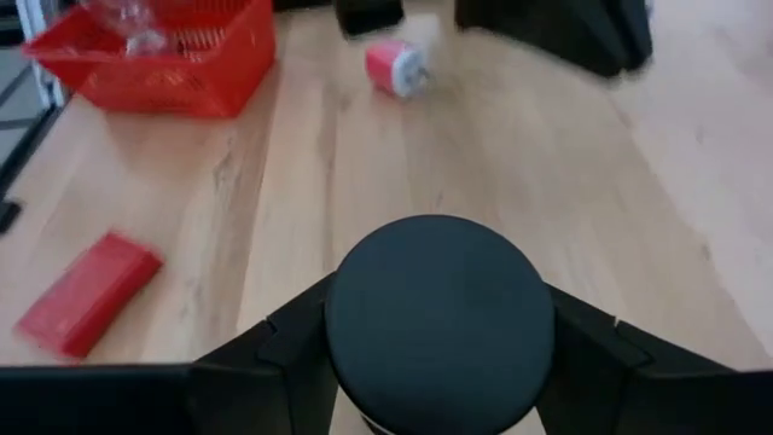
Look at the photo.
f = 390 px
Q1. Width of the red block please.
A: 2.3 cm
B: 3.5 cm
A1. B

Q2. Quick one: depth of the red block?
A: 9.1 cm
B: 4.3 cm
C: 19.3 cm
D: 2.0 cm
A2. C

